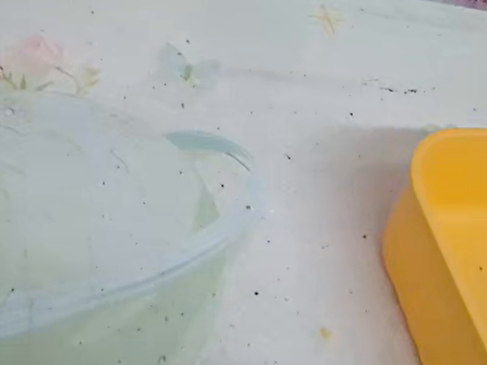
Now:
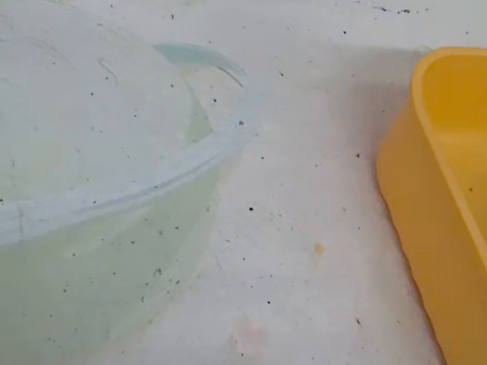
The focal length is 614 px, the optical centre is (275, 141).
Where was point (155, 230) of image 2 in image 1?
[161, 317]
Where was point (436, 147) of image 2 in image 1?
[436, 228]
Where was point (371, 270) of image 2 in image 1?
[378, 354]
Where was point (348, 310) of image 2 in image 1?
out of view
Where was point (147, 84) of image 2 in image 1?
[157, 171]
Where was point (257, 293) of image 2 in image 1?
out of view
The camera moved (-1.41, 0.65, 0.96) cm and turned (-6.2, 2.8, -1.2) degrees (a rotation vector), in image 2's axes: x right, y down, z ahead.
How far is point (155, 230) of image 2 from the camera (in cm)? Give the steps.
In image 1: (161, 317)
Lens distortion: small, but non-square pixels can throw off triangulation
Depth by eye: about 28.8 cm
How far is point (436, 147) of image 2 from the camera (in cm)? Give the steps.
In image 1: (436, 228)
Lens distortion: small, but non-square pixels can throw off triangulation
Depth by eye: about 29.6 cm
